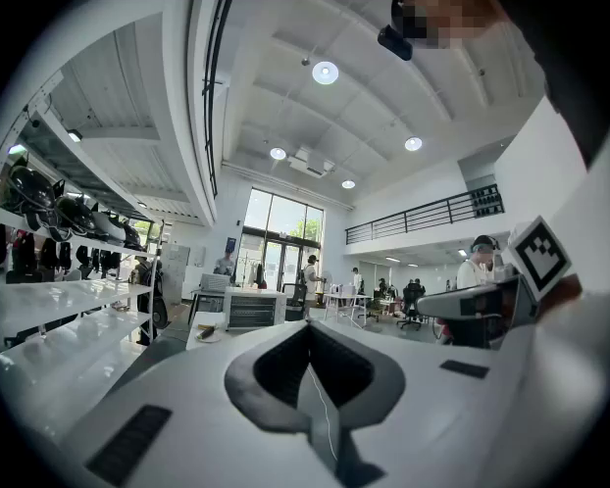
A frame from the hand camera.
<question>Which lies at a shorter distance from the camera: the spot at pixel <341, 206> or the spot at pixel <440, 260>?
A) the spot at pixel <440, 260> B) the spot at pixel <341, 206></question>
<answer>A</answer>
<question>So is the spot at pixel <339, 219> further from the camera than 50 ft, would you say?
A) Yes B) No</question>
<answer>B</answer>
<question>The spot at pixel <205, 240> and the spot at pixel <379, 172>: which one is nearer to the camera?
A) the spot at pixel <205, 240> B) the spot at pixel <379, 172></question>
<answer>A</answer>
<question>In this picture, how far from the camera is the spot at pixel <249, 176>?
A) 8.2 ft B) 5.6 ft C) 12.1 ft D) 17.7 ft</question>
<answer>D</answer>
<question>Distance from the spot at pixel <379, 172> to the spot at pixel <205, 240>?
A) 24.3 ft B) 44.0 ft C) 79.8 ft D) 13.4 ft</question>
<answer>A</answer>
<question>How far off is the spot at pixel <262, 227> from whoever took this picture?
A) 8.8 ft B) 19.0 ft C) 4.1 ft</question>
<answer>B</answer>
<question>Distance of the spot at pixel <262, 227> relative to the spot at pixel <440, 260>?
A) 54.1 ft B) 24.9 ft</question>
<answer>B</answer>
